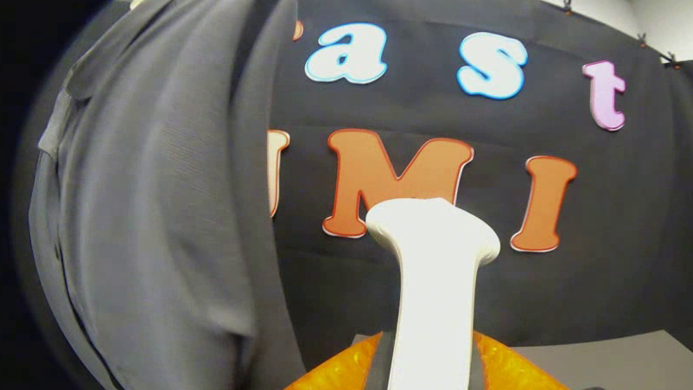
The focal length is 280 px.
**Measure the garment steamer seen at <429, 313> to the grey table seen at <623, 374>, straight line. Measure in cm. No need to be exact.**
37

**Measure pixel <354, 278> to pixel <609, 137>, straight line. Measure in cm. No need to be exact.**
100

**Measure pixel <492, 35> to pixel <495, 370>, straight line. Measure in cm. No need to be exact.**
98

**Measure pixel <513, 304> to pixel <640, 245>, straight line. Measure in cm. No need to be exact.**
58

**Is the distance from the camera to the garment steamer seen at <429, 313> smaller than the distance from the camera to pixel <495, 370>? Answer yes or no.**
No.

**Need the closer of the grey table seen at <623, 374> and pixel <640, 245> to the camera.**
grey table seen at <623, 374>

